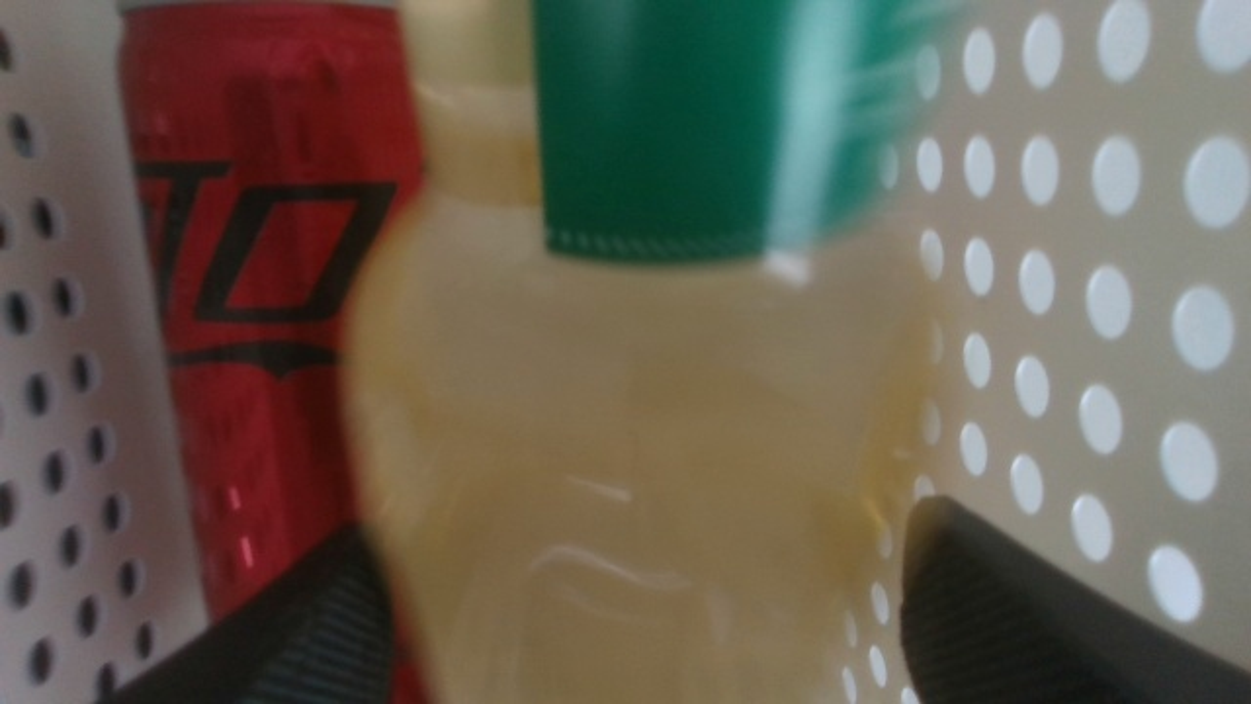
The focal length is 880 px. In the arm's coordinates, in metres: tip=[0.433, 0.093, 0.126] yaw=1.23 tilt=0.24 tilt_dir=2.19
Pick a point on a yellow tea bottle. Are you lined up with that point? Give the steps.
Yellow tea bottle: at (626, 392)
Going straight down, the gripper lands at: (610, 465)
Gap right in the image ≈ 0.005 m
Gap up in the image ≈ 0.012 m
Image right, in the arm's axes = (cos(yaw), sin(yaw)) = (cos(1.23), sin(1.23)) = (0.334, 0.942)
Image up, in the arm's axes = (-sin(yaw), cos(yaw)) = (-0.942, 0.334)
Move = gap right × image right + gap up × image up = 0.005 × (0.334, 0.942) + 0.012 × (-0.942, 0.334) = (-0.010, 0.009) m
Target = tip + move = (0.433, 0.093) + (-0.010, 0.009) = (0.423, 0.102) m
Length of the move = √((-0.010)² + 0.009²) = 0.013 m
Lined up (within 0.02 m)? 0.013 < 0.02, so yes
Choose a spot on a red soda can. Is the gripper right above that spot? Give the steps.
Red soda can: at (233, 255)
Going straight down, the gripper lands at: (610, 465)
Gap right in the image ≈ -0.059 m
Gap up in the image ≈ 0.045 m
Image right, in the arm's axes = (cos(yaw), sin(yaw)) = (cos(1.23), sin(1.23)) = (0.334, 0.942)
Image up, in the arm's axes = (-sin(yaw), cos(yaw)) = (-0.942, 0.334)
Move = gap right × image right + gap up × image up = -0.059 × (0.334, 0.942) + 0.045 × (-0.942, 0.334) = (-0.062, -0.041) m
Target = tip + move = (0.433, 0.093) + (-0.062, -0.041) = (0.371, 0.052) m
Length of the move = √((-0.062)² + (-0.041)²) = 0.074 m
Lined up (within 0.02 m)? 0.074 ≥ 0.02, so no
